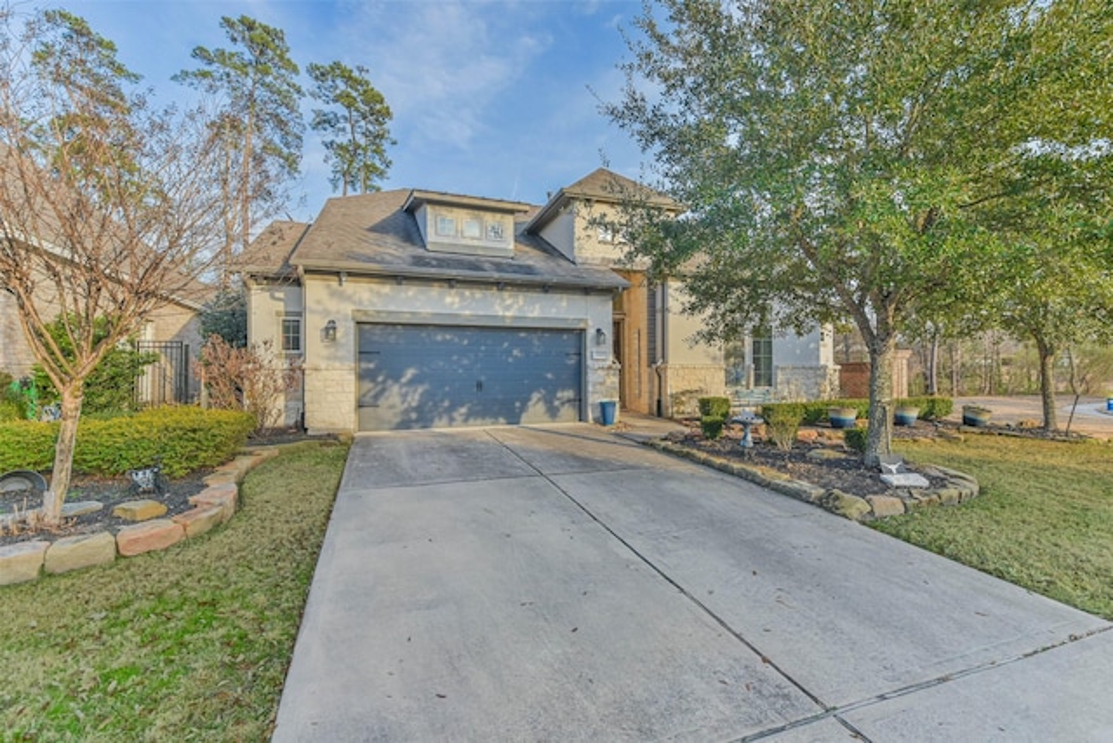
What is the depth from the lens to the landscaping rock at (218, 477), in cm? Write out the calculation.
Edge pixels: (203, 479), (237, 475)
Real size parallel to the image plane ≈ 39.1 cm
Apparent size = √((237 − 203)² + (479 − 475)²) = 34 px
Focal length ≈ 490 px
Distance = focal length × real size / apparent size = 490 × 39.1 / 34 = 563.5 cm
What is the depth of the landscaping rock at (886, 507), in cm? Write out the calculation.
Edge pixels: (871, 508), (903, 503)
Real size parallel to the image plane ≈ 32.9 cm
Apparent size = √((903 − 871)² + (508 − 503)²) = 32 px
Distance = focal length × real size / apparent size = 490 × 32.9 / 32 = 503.8 cm
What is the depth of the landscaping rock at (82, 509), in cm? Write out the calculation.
Edge pixels: (61, 511), (103, 506)
Real size parallel to the image plane ≈ 37.8 cm
Apparent size = √((103 − 61)² + (511 − 506)²) = 42 px
Distance = focal length × real size / apparent size = 490 × 37.8 / 42 = 441.0 cm
